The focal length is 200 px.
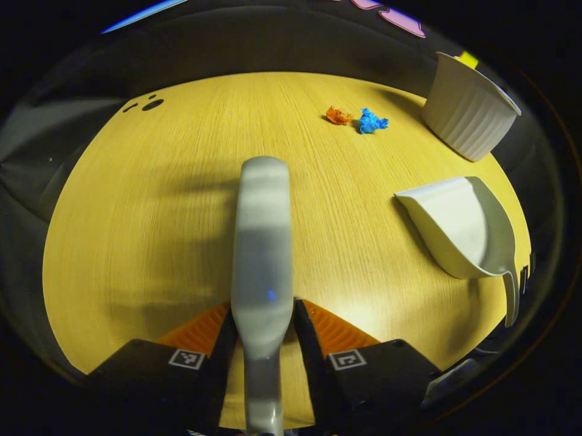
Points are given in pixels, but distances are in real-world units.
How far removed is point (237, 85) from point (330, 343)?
17.89 inches

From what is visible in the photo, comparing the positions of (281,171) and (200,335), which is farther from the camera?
(281,171)

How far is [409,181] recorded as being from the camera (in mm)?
220

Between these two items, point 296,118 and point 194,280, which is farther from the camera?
point 296,118

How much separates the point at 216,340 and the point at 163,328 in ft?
0.297

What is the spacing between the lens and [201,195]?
178 millimetres

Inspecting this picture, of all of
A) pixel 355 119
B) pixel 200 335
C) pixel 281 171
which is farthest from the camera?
pixel 355 119

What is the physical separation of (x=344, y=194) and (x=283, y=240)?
109 millimetres

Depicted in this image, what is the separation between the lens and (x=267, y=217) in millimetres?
121

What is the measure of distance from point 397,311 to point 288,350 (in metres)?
0.109

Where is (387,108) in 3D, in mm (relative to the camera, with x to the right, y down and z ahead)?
(212, -257, 310)

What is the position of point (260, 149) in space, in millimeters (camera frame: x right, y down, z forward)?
(-34, -93, 215)

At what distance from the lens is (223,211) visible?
17.3 centimetres

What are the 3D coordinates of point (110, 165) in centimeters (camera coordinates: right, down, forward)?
(-27.2, -9.7, 18.9)

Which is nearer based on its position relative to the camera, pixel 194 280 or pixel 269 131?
pixel 194 280

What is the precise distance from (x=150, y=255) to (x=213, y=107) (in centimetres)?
27.5

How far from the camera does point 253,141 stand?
0.721 feet

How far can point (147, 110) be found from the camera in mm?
256

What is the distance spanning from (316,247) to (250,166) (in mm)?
96

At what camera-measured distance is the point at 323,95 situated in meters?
0.296

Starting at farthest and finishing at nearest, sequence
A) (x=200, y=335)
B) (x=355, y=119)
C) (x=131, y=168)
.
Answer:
(x=355, y=119), (x=131, y=168), (x=200, y=335)

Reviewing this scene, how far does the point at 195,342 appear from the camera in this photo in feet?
0.231

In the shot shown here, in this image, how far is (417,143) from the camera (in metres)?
0.267
